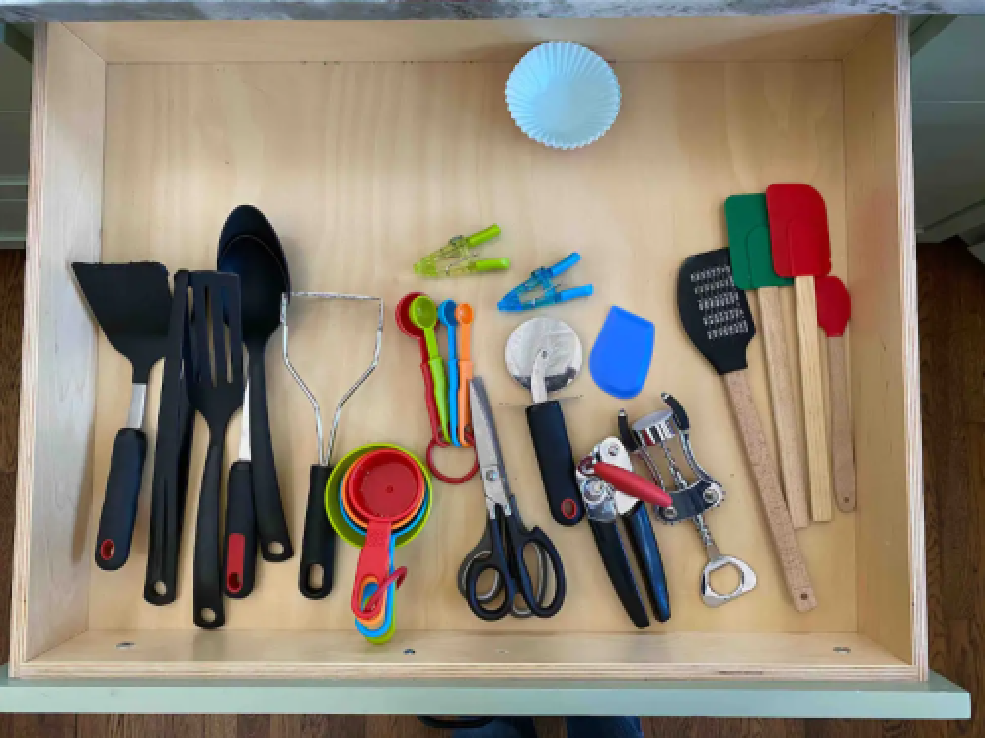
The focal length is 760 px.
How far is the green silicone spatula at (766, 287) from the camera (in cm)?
72.2
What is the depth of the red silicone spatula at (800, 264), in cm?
71.7
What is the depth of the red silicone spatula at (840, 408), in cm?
71.6
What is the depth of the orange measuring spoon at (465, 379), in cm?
71.6
